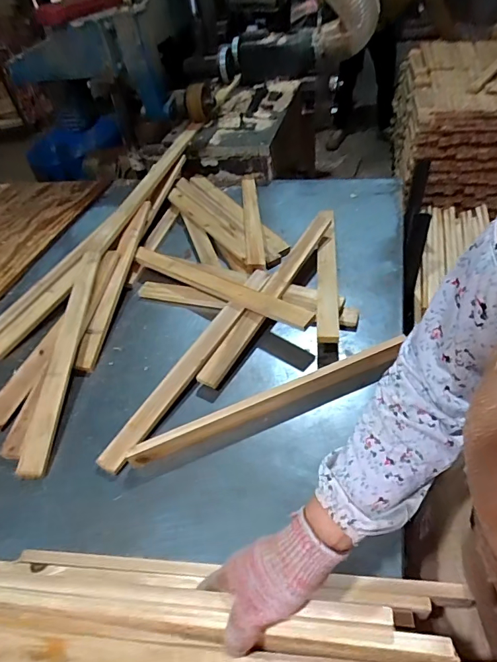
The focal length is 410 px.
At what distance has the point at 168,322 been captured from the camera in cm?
86.8

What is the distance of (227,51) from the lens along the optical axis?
1470 millimetres

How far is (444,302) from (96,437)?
0.583 metres

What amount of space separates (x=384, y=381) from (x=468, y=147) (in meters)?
1.581

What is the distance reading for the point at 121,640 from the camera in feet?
1.366

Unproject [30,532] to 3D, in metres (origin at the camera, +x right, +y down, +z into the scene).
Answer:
(-0.305, 0.282, 0.578)

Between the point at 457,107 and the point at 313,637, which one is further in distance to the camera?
the point at 457,107

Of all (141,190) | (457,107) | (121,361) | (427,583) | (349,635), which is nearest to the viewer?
(349,635)

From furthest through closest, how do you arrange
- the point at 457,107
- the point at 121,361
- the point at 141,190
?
the point at 457,107
the point at 141,190
the point at 121,361

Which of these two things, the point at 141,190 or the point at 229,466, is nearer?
the point at 229,466

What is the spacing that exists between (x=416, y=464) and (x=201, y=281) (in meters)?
0.594

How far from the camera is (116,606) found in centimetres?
42.3

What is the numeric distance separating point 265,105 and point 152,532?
1252mm

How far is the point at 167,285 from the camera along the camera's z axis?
91.4 centimetres

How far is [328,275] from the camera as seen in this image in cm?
87.4

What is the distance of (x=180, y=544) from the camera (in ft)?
1.836

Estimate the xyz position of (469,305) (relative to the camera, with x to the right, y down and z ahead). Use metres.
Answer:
(0.157, -0.018, 0.293)

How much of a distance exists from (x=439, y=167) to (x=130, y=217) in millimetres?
1307

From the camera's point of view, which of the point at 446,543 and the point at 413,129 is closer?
the point at 446,543

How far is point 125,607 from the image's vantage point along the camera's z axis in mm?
421

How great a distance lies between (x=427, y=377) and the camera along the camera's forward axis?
355 millimetres

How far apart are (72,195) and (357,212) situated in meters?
0.900

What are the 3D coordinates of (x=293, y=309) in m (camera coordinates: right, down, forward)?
(0.083, -0.040, 0.768)
